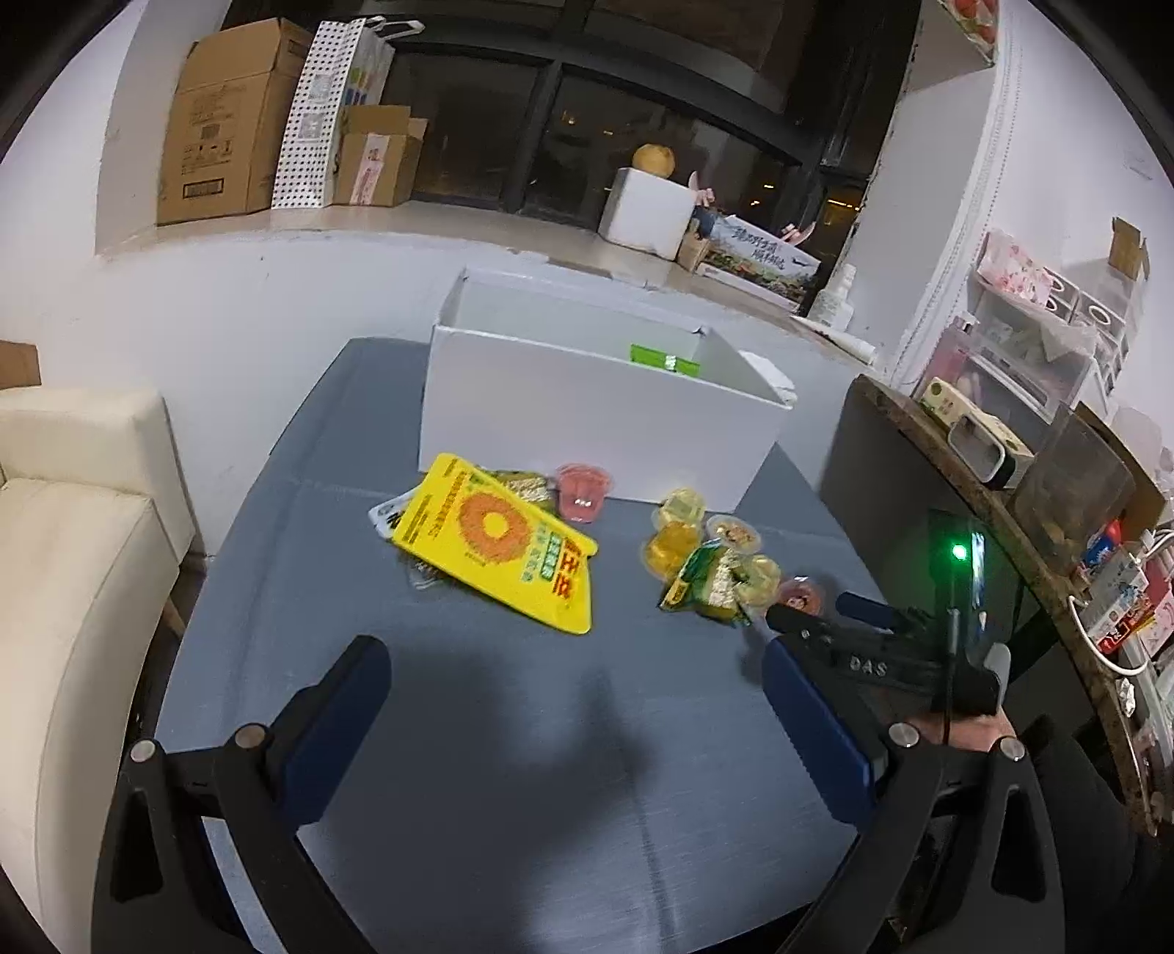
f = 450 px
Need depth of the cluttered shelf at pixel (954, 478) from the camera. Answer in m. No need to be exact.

0.51

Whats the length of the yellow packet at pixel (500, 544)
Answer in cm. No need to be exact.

13

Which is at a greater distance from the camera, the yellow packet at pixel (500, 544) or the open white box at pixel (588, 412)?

open white box

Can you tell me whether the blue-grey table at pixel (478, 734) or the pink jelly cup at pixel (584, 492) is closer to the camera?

blue-grey table

